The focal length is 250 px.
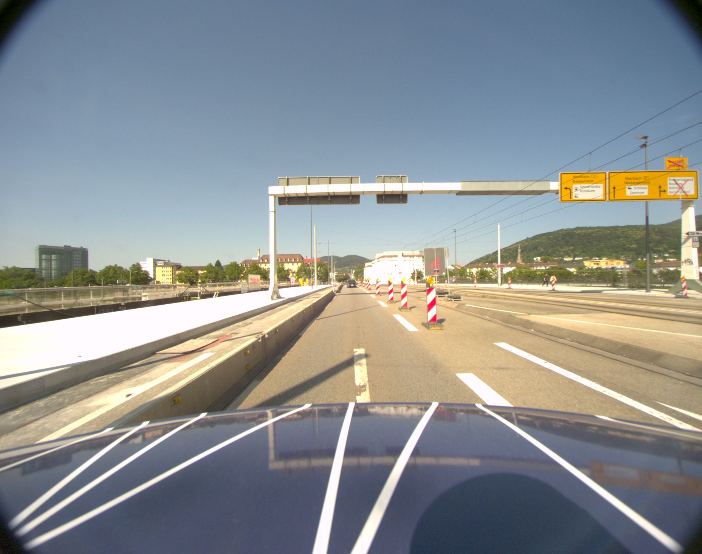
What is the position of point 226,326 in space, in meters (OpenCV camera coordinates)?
(-4.57, 1.69, 8.96)

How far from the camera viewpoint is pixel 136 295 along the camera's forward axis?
40.4ft

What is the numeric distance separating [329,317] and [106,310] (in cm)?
970

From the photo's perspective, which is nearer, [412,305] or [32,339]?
[32,339]

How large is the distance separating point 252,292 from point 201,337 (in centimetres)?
1974

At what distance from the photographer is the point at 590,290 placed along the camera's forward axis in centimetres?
2415

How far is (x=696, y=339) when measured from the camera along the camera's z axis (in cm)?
509

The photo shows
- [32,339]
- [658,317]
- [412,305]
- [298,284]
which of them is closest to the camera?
[32,339]

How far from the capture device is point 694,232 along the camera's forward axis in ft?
54.6

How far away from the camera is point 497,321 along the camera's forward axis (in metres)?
8.06

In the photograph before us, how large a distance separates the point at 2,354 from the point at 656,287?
38.7 m

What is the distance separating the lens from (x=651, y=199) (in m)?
16.5

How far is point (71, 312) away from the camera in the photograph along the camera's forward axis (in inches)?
371

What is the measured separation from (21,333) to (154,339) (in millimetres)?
4235

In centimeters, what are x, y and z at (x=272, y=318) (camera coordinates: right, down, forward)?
(-344, 168, 1067)

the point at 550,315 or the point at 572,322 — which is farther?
the point at 550,315

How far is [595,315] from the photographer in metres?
8.16

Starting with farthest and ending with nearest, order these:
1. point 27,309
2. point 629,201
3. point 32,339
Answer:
point 629,201 → point 27,309 → point 32,339

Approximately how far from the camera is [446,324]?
27.1 ft

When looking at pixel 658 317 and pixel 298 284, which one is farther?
pixel 298 284

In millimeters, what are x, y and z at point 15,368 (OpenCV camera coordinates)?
(-6025, 1580, 4411)

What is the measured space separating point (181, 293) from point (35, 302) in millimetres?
7075

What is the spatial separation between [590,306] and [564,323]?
191 inches
